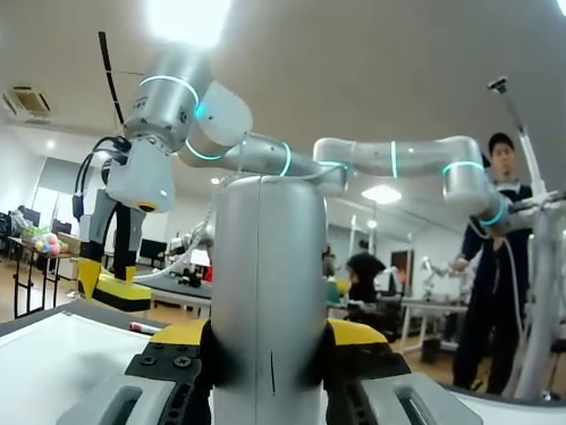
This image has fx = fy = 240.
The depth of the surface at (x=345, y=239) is 4.91 meters.
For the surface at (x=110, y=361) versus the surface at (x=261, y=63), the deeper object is the surface at (x=261, y=63).
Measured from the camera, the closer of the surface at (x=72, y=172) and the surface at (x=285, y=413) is the surface at (x=285, y=413).
